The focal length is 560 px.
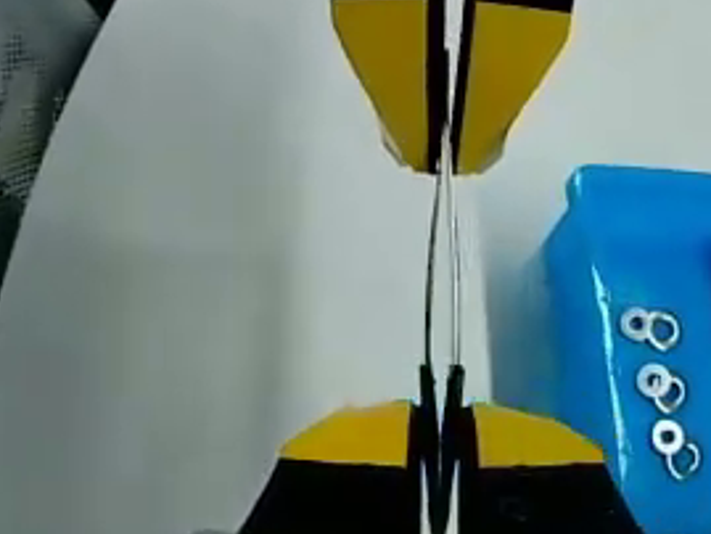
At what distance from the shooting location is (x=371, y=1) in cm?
10.5

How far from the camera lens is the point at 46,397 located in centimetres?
20.4

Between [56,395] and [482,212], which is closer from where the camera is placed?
[56,395]

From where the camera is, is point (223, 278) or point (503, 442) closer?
point (503, 442)

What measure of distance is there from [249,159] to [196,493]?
0.149 m

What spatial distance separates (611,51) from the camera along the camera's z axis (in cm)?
30.8

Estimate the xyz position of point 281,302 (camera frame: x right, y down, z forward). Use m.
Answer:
(-0.031, 0.015, 0.230)

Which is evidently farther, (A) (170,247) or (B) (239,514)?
(A) (170,247)

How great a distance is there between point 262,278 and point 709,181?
19.7 cm

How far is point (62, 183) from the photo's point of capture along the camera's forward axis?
0.244 m

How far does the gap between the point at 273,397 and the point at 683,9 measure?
38.9cm

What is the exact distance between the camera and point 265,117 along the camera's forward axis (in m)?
0.268

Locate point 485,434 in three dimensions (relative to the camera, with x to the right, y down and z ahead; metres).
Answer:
(0.022, 0.031, 0.096)

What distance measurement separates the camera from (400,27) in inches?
4.27

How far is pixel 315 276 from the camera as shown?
0.236m

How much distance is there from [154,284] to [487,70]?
0.171 meters

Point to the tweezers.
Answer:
(445, 276)

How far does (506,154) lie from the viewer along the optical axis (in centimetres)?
26.8
